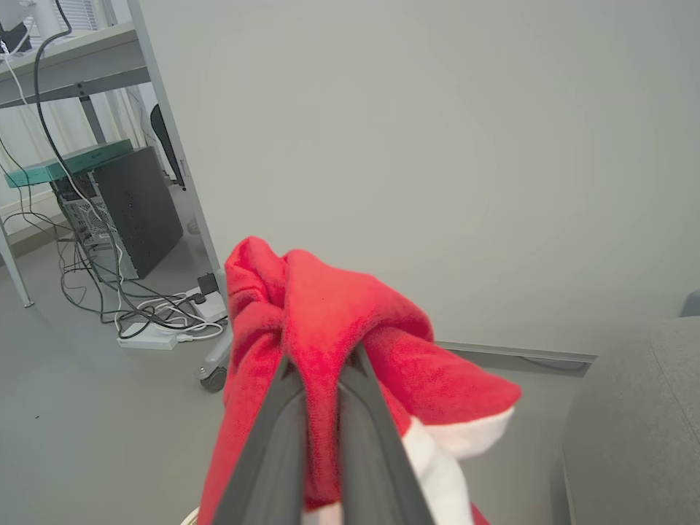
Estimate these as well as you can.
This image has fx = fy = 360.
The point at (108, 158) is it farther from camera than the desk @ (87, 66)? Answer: yes
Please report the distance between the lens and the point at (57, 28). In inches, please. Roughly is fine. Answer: Roughly 32 in.
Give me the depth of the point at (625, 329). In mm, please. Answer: The point at (625, 329) sits about 695 mm away.
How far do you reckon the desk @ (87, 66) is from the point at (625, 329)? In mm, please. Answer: approx 1259 mm
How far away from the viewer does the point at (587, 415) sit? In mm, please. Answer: Approximately 436 mm.
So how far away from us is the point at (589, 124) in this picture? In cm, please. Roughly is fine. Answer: The depth is 56 cm.
